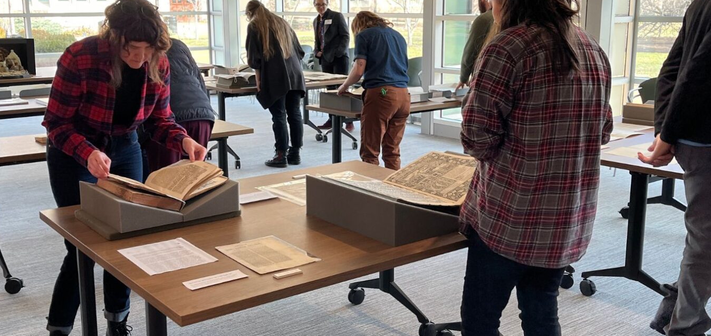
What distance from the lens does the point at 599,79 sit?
190 cm

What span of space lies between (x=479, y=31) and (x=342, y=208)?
10.9 feet

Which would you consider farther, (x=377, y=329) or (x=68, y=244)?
(x=377, y=329)

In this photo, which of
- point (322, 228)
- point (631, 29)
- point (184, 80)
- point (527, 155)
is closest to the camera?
point (527, 155)

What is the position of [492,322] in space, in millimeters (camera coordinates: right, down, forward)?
(380, 429, 2065)

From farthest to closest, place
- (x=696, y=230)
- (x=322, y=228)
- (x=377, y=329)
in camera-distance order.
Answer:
(x=377, y=329)
(x=696, y=230)
(x=322, y=228)

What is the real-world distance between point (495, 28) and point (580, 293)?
1.97 metres

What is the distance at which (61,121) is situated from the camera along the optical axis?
2401mm

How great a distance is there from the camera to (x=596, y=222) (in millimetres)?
4691

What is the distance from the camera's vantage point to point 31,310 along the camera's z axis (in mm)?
3352

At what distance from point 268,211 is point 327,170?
0.55m

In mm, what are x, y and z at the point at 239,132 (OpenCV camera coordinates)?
(-690, -209, 4343)

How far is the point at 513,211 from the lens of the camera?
1901 millimetres

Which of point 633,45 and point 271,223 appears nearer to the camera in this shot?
point 271,223

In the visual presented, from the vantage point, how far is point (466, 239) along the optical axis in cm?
209

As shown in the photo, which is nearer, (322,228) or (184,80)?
(322,228)

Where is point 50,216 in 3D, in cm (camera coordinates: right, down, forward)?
(-96, 15, 228)

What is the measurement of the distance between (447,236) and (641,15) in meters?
5.13

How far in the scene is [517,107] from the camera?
6.08 feet

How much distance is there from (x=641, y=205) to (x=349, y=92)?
2.56 m

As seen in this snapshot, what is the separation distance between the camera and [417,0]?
336 inches

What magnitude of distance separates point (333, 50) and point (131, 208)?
6317 mm

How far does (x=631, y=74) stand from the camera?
262 inches
